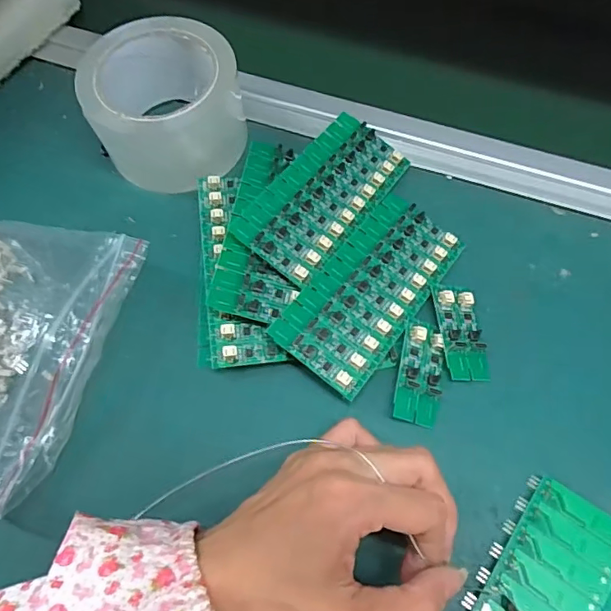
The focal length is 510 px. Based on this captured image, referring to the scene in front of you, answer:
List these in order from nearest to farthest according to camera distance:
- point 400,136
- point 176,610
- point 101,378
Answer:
point 176,610, point 101,378, point 400,136

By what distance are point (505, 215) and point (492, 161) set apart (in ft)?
0.159

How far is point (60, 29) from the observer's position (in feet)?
1.463

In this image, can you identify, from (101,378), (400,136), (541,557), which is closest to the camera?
(541,557)

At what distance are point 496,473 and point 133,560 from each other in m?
0.191

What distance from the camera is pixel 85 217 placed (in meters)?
0.358

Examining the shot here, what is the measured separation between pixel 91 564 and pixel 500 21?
1.793 feet

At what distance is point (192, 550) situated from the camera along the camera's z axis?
21.9cm

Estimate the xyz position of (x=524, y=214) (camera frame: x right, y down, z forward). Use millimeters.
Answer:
(154, -64, 357)

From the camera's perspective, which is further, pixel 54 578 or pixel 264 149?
pixel 264 149

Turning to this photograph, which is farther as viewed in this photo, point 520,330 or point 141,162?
point 141,162

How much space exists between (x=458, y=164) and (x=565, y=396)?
181 mm

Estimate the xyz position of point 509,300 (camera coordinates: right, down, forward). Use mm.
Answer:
(132, -3, 327)

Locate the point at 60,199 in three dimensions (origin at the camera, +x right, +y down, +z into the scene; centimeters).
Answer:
(-17.6, -7.6, 36.8)

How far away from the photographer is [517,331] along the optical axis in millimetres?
317

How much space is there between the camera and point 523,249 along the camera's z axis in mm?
344

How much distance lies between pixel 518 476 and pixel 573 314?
11.2cm

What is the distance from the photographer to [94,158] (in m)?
0.392

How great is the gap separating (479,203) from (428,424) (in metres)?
0.167

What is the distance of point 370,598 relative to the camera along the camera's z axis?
0.208m

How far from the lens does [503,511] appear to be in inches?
10.71

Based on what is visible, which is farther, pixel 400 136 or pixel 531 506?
pixel 400 136

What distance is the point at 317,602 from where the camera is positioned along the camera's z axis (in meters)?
0.204
